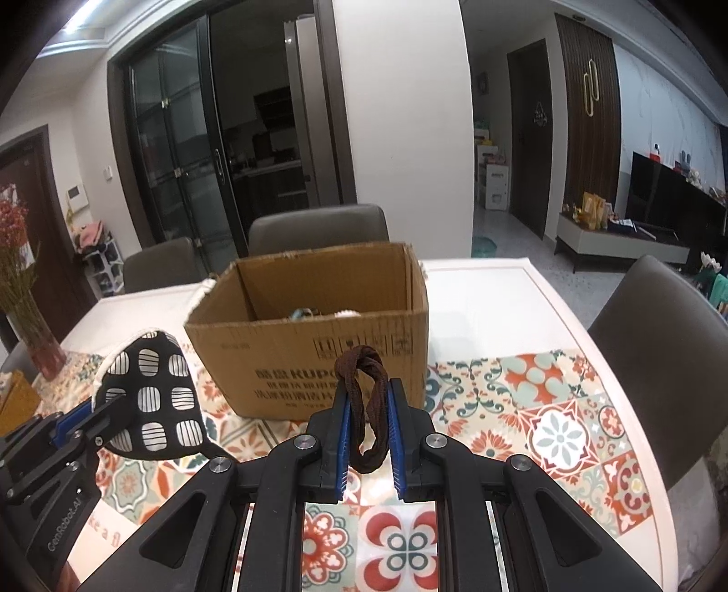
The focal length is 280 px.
[request] Is there a white table in this image? Answer yes or no.
[reply] yes
[request] At which pixel can you see any box, and how far away, in mm?
[reply] x=318, y=355, 238 millimeters
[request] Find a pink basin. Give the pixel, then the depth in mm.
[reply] not in view
